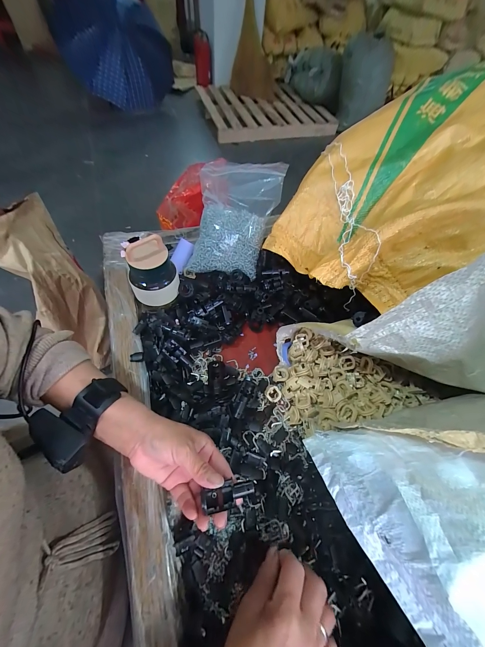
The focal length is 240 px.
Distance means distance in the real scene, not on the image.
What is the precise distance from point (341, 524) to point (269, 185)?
521mm

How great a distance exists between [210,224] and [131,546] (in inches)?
17.78

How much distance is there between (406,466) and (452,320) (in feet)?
0.51

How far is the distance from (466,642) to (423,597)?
0.03 m

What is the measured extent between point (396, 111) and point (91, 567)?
735mm

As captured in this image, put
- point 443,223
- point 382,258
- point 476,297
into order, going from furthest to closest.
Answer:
point 382,258 > point 443,223 > point 476,297

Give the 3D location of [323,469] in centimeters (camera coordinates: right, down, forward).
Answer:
(9.0, 16.3, 27.0)

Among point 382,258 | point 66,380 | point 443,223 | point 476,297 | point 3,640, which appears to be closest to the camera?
point 3,640

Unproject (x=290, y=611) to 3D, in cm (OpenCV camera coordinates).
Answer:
(4.0, 23.7, 20.0)

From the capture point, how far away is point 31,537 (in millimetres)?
239

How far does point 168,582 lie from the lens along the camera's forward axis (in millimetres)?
261

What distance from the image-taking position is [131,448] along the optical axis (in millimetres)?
261

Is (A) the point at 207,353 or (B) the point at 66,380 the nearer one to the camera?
(B) the point at 66,380

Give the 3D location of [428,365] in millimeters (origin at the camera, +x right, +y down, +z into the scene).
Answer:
(216, 48, 281)

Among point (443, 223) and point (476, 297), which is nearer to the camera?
point (476, 297)

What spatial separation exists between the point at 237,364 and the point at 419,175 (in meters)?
0.40

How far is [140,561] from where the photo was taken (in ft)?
0.86

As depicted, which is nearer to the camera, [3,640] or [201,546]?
[3,640]

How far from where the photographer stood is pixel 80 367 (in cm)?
28.4

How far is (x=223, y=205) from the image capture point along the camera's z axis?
426 millimetres

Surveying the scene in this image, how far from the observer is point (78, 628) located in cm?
24.3

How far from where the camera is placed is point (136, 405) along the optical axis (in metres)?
0.28

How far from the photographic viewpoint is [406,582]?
20.9 cm
